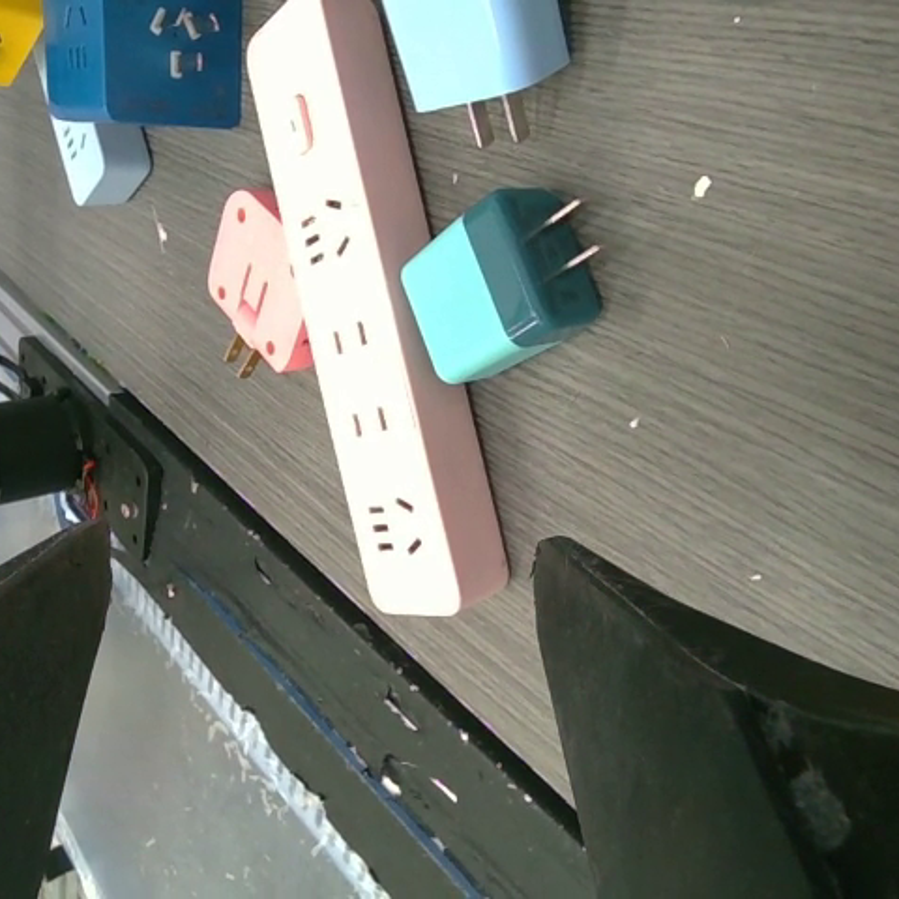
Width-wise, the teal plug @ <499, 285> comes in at 5.2 centimeters.
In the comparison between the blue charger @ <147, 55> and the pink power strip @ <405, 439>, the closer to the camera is the pink power strip.
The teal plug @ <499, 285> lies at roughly 21.5 centimeters from the camera.
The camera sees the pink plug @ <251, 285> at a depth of 32.4 centimeters.
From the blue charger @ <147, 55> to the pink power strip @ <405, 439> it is 17.9 centimeters.
